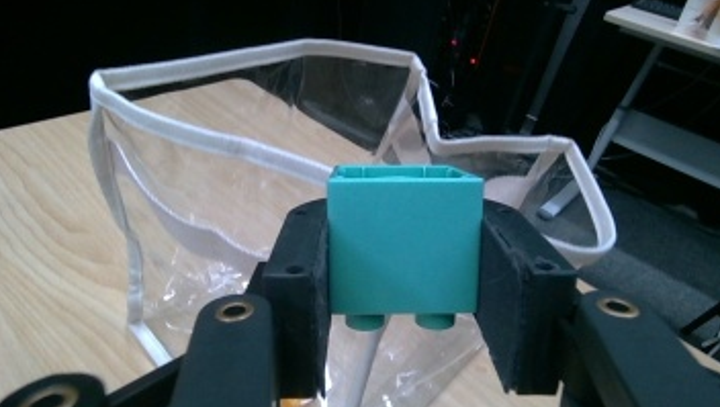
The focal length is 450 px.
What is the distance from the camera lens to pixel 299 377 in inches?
2.92

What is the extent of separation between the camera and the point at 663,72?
168.9cm

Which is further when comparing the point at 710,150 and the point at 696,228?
the point at 696,228

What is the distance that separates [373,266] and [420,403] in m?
0.281

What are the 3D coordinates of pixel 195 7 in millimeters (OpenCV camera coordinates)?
(-538, -642, 1448)

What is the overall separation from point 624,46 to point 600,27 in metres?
0.124

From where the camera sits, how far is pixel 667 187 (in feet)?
6.268

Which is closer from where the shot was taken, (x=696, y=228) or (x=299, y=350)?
(x=299, y=350)

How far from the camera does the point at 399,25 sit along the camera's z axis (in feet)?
5.288

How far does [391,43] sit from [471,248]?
167.7 centimetres

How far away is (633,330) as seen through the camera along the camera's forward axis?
62mm

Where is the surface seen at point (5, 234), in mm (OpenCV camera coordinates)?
(-318, 28, 398)

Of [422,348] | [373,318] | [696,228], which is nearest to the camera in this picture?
[373,318]

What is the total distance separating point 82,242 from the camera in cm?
40.5

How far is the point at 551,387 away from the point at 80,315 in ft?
1.224

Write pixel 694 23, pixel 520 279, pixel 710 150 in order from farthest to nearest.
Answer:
pixel 710 150, pixel 694 23, pixel 520 279

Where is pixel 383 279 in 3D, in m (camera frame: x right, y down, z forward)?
(0.005, 0.016, 0.093)

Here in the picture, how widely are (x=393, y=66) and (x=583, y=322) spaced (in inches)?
11.32

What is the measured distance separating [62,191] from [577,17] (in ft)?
6.547

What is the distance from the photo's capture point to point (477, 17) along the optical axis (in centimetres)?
202.0

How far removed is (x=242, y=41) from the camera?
1.646 m

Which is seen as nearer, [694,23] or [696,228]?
[694,23]

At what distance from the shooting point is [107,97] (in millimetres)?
212
